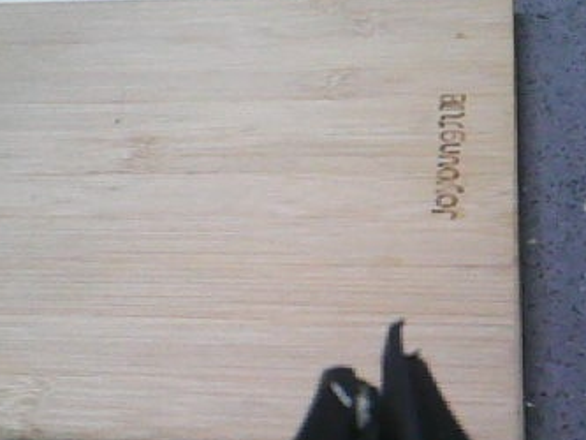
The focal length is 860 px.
3D dist the spot at <574, 185> to the spot at <447, 102>: 0.058 metres.
the spot at <18, 13> camera depth: 0.435 metres.
measured depth of the spot at <574, 185>: 0.311 metres.
camera-to-spot at <497, 90> distance: 0.332 metres.
sensor-to-spot at <562, 231> distance: 0.296 metres.
